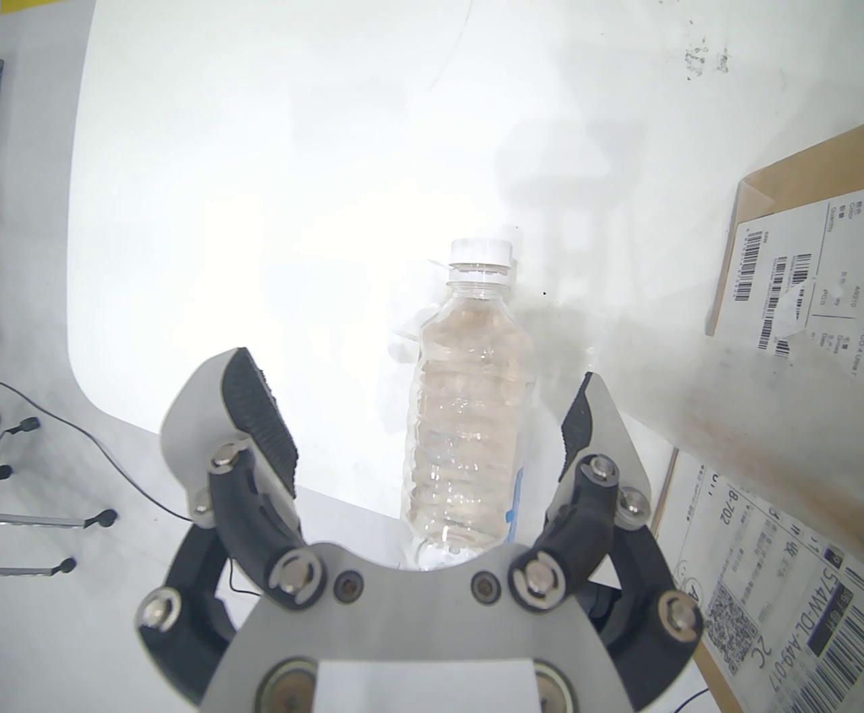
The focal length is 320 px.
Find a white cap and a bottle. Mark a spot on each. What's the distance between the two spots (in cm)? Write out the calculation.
White cap: pixel (466, 251), depth ≈ 15.0 cm
Bottle: pixel (475, 367), depth ≈ 15.0 cm
Difference in the image plane ≈ 5.4 cm
Depth difference = 15.0 - 15.0 = 0.0 cm
Total distance = √(difference in the image plane² + depth difference²) = √(5.4² + 0.0²) = 5.4 cm
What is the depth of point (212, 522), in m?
0.077
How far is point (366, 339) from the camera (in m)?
0.209
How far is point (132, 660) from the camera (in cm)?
131.4
